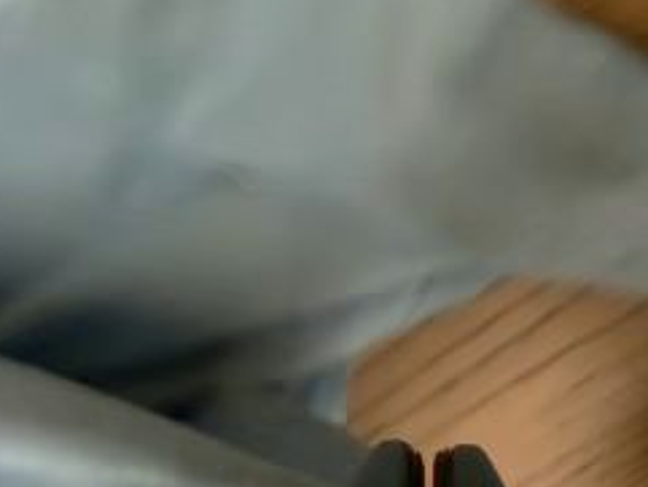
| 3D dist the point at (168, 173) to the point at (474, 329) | 9.2 cm |
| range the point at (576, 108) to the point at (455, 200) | 3.9 cm |
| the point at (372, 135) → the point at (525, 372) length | 7.8 cm |
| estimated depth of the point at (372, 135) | 22.5 cm |
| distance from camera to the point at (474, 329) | 23.8 cm |
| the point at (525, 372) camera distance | 24.0 cm |
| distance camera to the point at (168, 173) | 23.7 cm |
